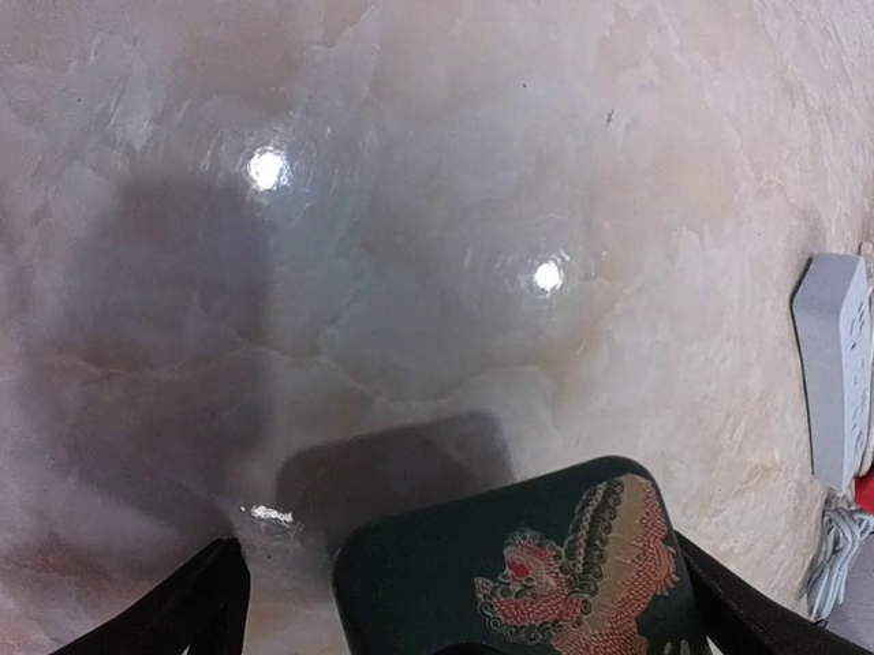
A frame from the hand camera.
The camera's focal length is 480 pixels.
The forward distance from the fingertips along the approach axis to the white power strip seen at (829, 303) is 8.6 centimetres.
In the gripper frame, the vertical correction needed to align with the white power strip seen at (829, 303) is 2.6 centimetres up.
To line the gripper up with the white power strip seen at (829, 303), it needs to move 16.9 centimetres to the right.
